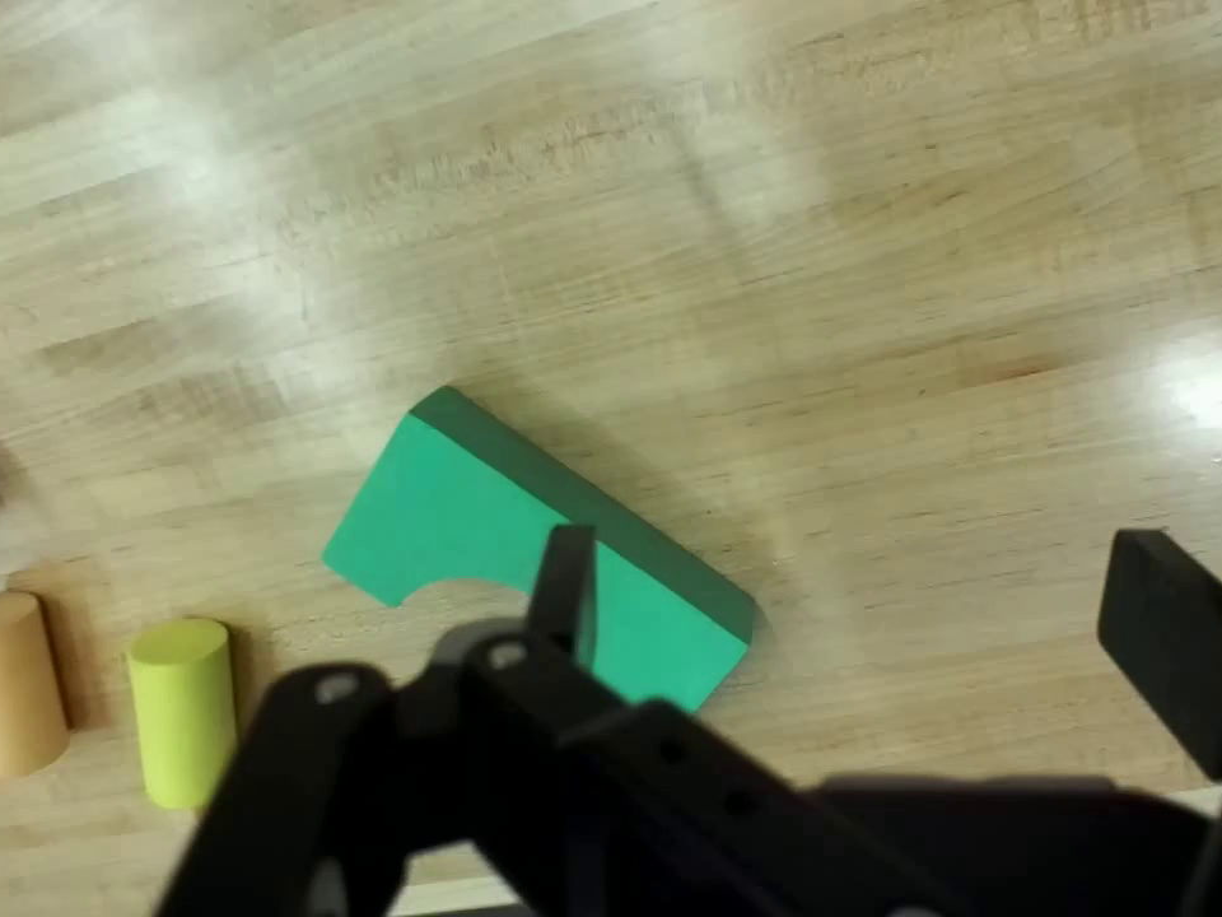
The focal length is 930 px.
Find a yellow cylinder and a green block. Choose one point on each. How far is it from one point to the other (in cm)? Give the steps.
Yellow cylinder: at (186, 713), depth ≈ 40.1 cm
Green block: at (477, 510), depth ≈ 34.5 cm
Offset across the image ≈ 16.5 cm
Depth offset = 40.1 - 34.5 = 5.6 cm
Straight-line distance = √(offset across the image² + depth offset²) = √(16.5² + 5.6²) = 17.4 cm
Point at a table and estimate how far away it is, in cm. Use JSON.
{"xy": [948, 330], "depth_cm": 33.5}
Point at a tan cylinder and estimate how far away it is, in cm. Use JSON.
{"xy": [3, 696], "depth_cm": 41.5}
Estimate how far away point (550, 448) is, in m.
0.37
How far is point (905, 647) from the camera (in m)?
0.38
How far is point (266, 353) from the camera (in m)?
0.38
